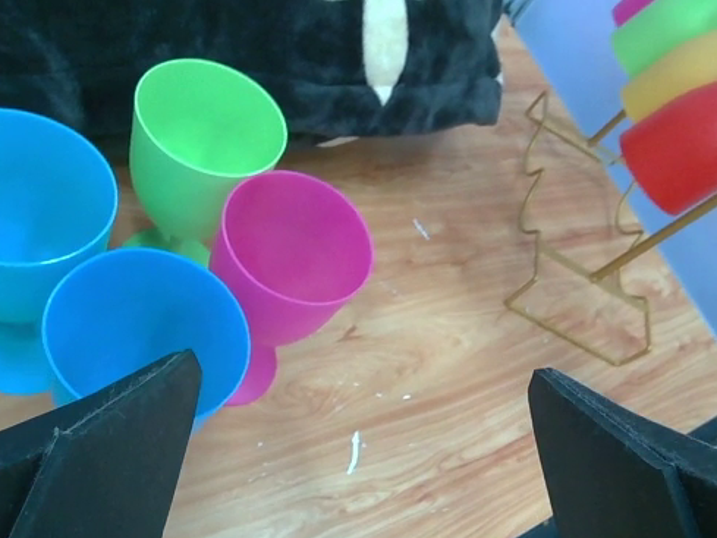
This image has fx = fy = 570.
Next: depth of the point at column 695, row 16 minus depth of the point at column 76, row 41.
171 millimetres.
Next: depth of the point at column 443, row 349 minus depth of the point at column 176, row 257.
254 millimetres.
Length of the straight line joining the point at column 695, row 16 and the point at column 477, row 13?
206 millimetres.
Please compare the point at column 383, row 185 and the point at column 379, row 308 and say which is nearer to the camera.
The point at column 379, row 308.
